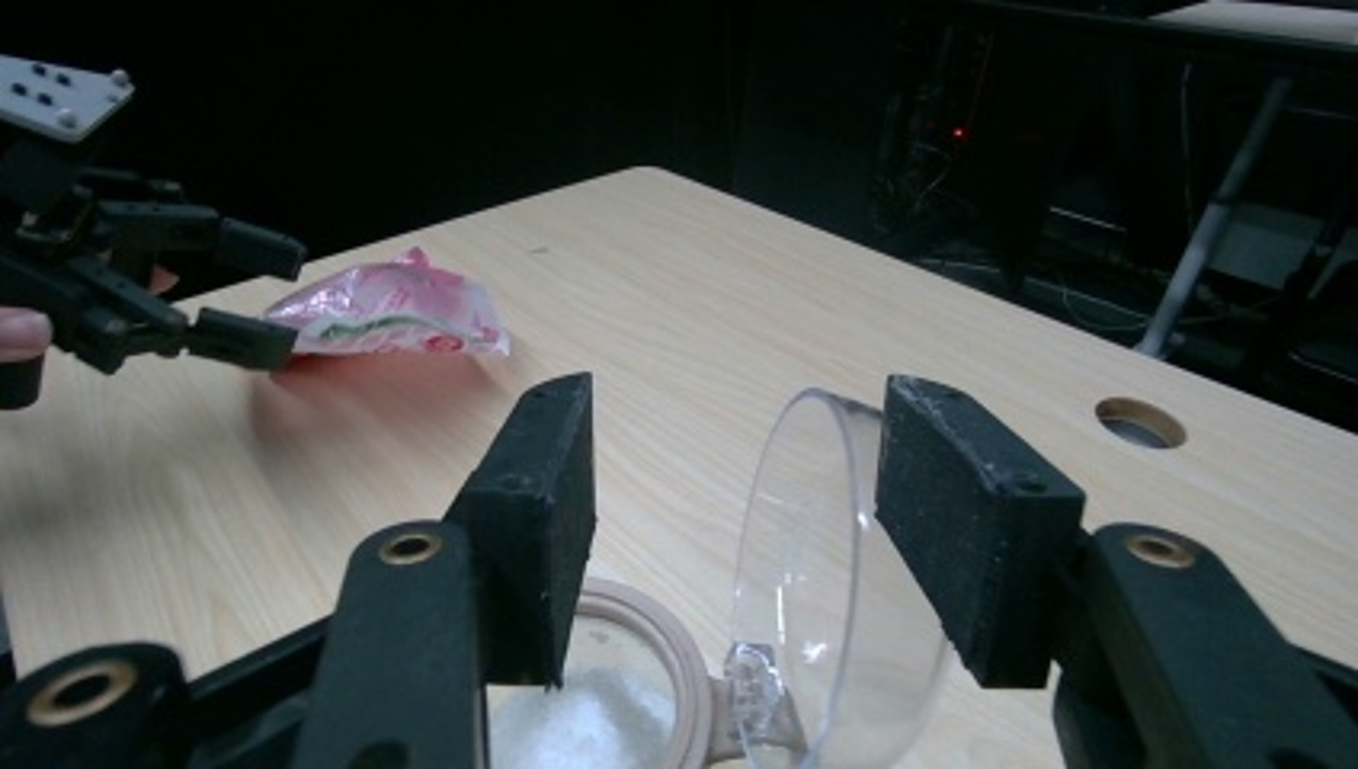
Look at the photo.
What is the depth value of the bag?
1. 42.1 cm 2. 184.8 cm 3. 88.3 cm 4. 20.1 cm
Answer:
1. 42.1 cm
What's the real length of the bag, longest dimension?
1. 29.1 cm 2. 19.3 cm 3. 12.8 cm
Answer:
3. 12.8 cm
